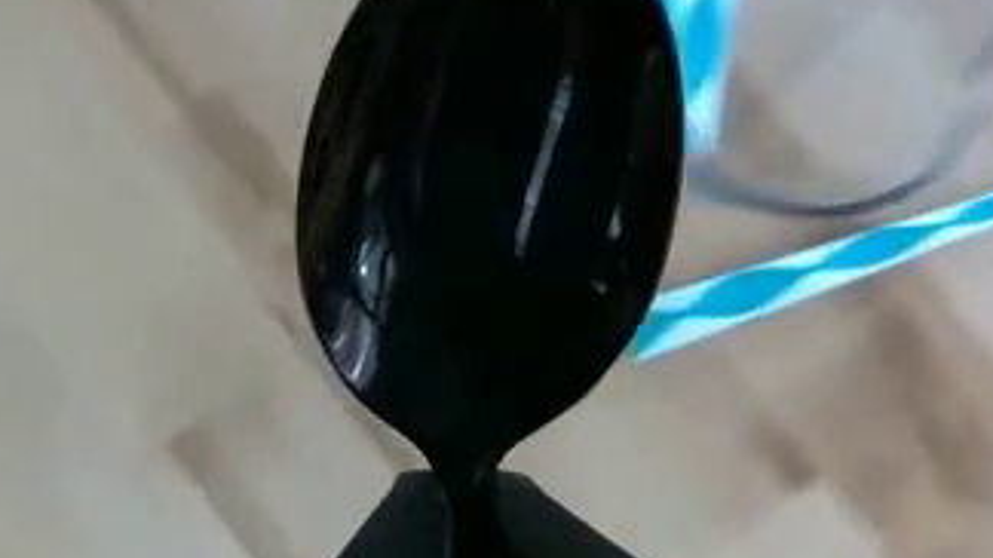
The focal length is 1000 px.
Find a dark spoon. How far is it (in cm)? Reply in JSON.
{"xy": [498, 118], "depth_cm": 8.5}
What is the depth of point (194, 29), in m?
0.251
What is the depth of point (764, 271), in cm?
24.8
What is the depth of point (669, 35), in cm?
8.3
